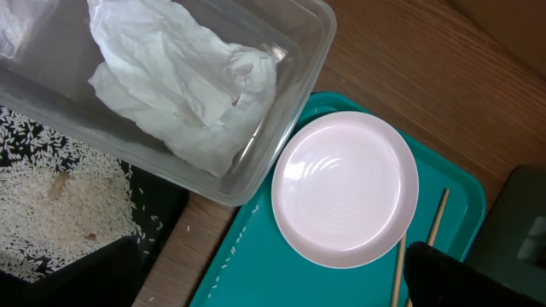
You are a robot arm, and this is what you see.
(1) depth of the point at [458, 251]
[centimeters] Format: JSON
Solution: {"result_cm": 37.8}
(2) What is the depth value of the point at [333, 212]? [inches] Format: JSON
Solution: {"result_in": 13.6}
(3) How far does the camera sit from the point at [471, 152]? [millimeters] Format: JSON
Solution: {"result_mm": 389}
